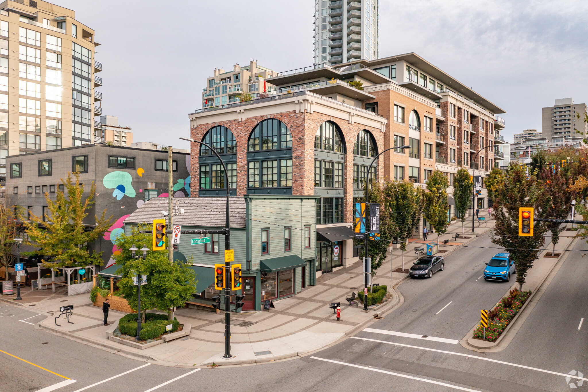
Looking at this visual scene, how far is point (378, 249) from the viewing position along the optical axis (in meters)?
29.5

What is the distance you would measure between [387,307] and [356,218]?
6.58 m

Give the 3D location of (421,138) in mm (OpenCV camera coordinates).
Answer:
(17587, -7929, 53531)

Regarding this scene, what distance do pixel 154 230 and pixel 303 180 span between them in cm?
2030

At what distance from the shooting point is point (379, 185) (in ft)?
113

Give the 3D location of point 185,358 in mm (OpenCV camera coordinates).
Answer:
(-5181, 7741, 18438)

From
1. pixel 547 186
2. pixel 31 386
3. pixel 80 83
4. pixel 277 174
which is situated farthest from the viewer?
pixel 80 83

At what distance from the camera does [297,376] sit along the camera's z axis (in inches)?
632

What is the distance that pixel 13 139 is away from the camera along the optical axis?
63.1 metres

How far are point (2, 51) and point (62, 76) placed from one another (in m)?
8.98

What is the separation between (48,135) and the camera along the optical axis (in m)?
67.2

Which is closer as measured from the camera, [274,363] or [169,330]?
[274,363]

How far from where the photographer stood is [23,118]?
64062 millimetres

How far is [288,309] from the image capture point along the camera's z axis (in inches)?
1053

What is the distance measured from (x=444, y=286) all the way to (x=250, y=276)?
50.3 feet

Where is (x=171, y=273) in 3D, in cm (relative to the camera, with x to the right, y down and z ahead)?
(-680, 430, 2148)

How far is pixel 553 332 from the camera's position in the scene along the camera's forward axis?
2052 centimetres

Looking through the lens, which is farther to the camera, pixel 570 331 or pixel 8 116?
pixel 8 116

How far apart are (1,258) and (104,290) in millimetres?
17897

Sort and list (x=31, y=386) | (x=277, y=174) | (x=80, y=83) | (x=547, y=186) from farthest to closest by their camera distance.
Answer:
(x=80, y=83) > (x=277, y=174) > (x=547, y=186) > (x=31, y=386)

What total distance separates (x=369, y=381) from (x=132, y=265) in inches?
535

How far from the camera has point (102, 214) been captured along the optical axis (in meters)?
38.2

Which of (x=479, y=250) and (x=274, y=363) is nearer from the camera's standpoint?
(x=274, y=363)
